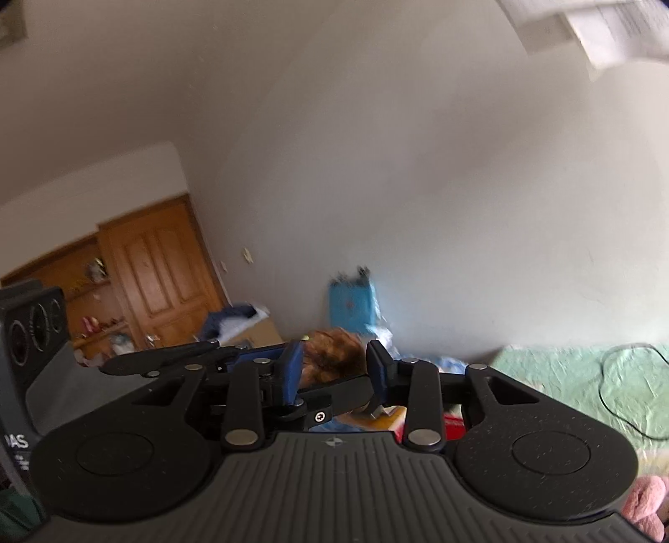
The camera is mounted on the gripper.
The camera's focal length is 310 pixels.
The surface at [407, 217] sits 82.1 centimeters from the camera.
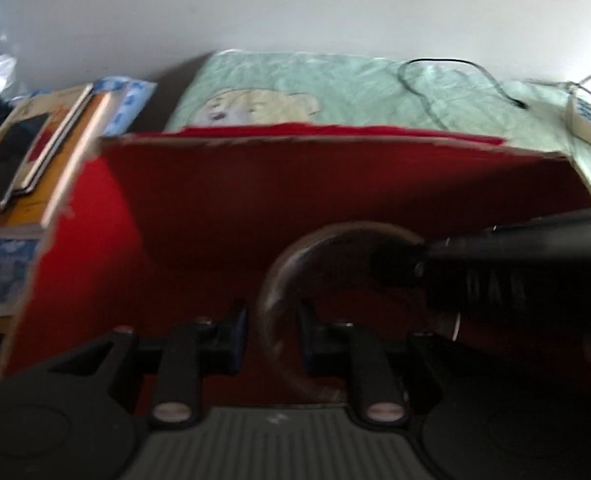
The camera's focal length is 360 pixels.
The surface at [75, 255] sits 15.2 centimeters from the camera.
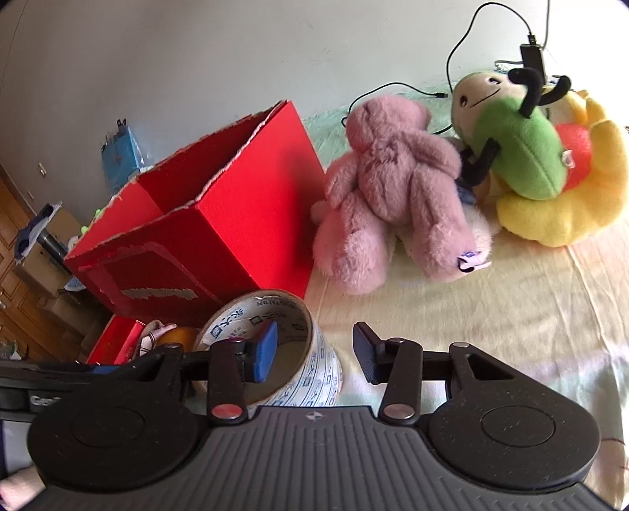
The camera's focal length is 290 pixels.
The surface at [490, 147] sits 14.5 centimeters from the camera.
